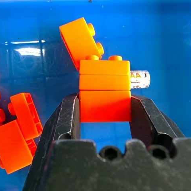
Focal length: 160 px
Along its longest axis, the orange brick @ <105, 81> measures 3.1 cm.
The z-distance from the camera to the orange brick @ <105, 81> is 9.7 cm.
